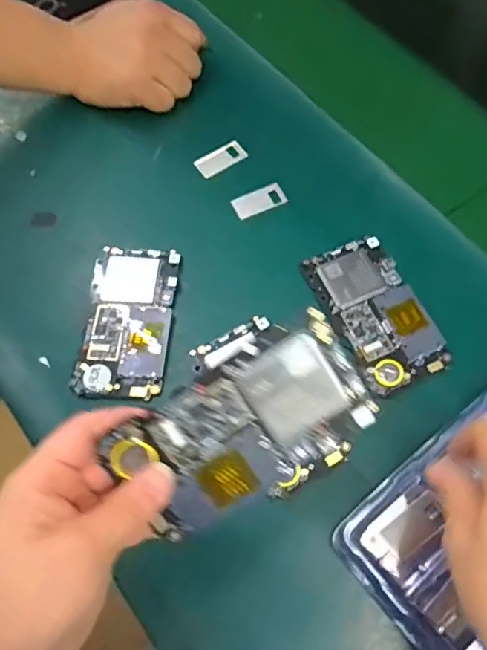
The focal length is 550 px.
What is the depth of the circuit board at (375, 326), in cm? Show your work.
Edges: (337, 247), (416, 379)
Actual size ≈ 11.5 cm
Size in pixels = sqrt((416 - 337)^2 + (379 - 247)^2) = 154 px
Depth = focal length * actual size / size in pixels = 550 * 11.5 / 154 = 41.1 cm
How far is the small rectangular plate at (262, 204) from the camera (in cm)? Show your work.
Edges: (233, 211), (283, 192)
Actual size ≈ 4.5 cm
Size in pixels = sqrt((283 - 233)^2 + (211 - 192)^2) = 53 px
Depth = focal length * actual size / size in pixels = 550 * 4.5 / 53 = 46.7 cm
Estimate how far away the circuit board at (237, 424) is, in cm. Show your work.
Edges: (111, 477), (345, 349)
Actual size ≈ 12.9 cm
Size in pixels = sqrt((345 - 111)^2 + (477 - 349)^2) = 267 px
Depth = focal length * actual size / size in pixels = 550 * 12.9 / 267 = 26.6 cm
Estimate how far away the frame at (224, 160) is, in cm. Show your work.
Edges: (198, 172), (242, 147)
Actual size ≈ 4.4 cm
Size in pixels = sqrt((242 - 198)^2 + (172 - 147)^2) = 51 px
Depth = focal length * actual size / size in pixels = 550 * 4.4 / 51 = 47.5 cm
